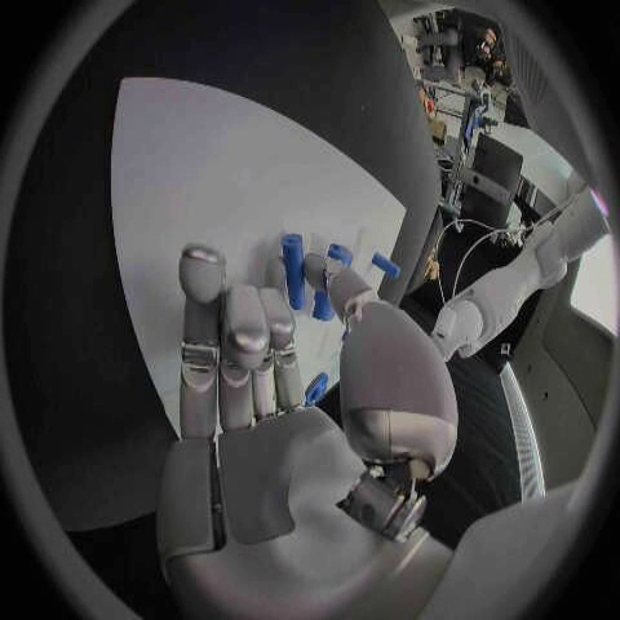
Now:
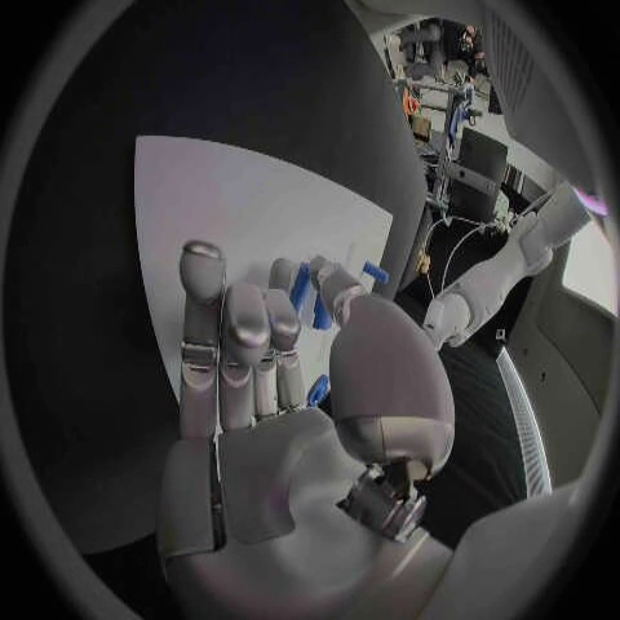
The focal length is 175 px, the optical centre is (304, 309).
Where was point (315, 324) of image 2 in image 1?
[316, 314]
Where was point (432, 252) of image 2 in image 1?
[442, 258]
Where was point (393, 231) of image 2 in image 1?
[405, 227]
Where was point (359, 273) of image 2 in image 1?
[368, 264]
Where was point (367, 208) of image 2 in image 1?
[379, 194]
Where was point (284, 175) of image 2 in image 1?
[286, 135]
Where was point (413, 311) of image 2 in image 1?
[422, 320]
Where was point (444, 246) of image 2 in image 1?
[456, 251]
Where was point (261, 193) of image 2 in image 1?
[257, 151]
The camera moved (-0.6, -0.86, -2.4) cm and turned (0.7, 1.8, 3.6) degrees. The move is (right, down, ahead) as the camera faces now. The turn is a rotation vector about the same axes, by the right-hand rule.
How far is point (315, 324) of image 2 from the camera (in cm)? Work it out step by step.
Same point in image 1: (316, 314)
Lens distortion: small
With the camera's turn undone = (316, 314) rotated by (-0.7, -1.8, -3.6) degrees = (311, 316)
Shift in y = 316 - 324 = -8 px, too small to triangulate
Depth ≈ 19.9 cm
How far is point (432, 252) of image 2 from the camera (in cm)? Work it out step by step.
Same point in image 1: (442, 258)
Lens distortion: too large to triangulate
Depth ≈ 240.1 cm
